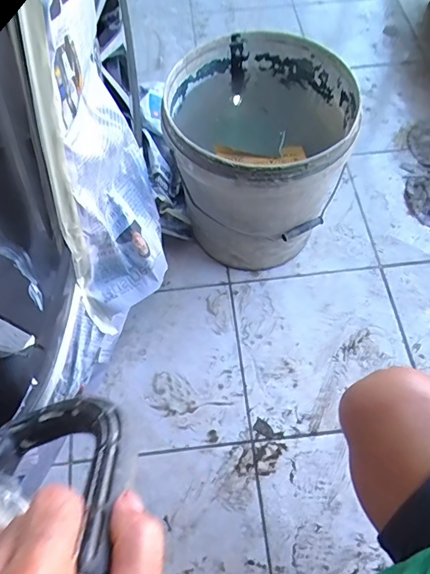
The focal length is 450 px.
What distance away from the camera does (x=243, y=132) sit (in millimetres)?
824

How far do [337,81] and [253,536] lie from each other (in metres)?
0.704

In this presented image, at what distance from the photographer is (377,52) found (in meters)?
1.077

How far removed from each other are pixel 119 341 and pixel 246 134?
44.6 cm

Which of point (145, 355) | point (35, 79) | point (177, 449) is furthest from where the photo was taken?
point (145, 355)

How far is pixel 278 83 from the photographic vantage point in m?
0.774

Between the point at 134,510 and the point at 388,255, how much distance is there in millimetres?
771

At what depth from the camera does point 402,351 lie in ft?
2.636

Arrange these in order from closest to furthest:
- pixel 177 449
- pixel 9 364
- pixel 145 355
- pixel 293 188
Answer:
pixel 9 364, pixel 293 188, pixel 177 449, pixel 145 355

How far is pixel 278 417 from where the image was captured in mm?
760

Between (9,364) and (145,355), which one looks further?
(145,355)

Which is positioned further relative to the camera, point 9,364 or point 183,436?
point 183,436

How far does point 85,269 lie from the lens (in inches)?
21.12

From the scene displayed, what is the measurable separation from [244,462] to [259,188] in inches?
17.03

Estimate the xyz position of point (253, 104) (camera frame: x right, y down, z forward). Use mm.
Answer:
(68, -325, 804)

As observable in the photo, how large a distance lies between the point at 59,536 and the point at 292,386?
610 millimetres

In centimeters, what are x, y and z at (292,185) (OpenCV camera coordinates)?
(10.7, -14.0, 62.2)

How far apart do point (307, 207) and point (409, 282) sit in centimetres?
27.2

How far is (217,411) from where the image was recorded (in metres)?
0.768

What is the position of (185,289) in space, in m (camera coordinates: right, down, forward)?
(-0.057, 0.005, 0.875)

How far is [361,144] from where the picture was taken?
1.011 metres

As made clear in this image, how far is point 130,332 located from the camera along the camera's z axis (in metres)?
0.839
